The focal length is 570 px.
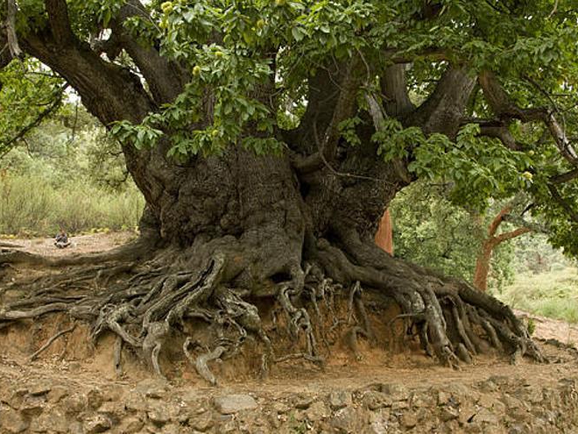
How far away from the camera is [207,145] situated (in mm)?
4451

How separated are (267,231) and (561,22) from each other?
11.5 feet

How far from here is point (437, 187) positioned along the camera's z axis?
12.3 meters

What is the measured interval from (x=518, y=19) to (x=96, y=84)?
14.8 ft

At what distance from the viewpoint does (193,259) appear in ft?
20.0

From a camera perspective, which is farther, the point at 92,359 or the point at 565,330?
the point at 565,330

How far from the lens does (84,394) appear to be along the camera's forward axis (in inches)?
157

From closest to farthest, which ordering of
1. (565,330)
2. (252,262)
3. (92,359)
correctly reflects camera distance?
1. (92,359)
2. (252,262)
3. (565,330)

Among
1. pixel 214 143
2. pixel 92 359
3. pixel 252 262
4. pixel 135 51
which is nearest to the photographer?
pixel 214 143

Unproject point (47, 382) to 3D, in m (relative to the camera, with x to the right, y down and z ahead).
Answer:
(-1.74, 1.20, 4.13)

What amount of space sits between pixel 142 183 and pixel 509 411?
470cm

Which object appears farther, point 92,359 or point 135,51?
point 135,51

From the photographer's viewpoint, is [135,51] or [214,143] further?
[135,51]

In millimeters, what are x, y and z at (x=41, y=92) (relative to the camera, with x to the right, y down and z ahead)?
(-3940, -1980, 9105)

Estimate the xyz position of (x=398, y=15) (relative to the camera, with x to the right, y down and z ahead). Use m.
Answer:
(0.84, -1.54, 4.39)

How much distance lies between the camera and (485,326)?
647cm

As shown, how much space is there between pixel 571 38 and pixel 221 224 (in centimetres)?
388

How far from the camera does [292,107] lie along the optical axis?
9.43 meters

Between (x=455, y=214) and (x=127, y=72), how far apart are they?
9258mm

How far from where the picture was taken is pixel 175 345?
196 inches

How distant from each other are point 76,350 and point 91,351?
8.1 inches

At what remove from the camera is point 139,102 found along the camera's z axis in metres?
6.73

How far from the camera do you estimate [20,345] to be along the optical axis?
532cm
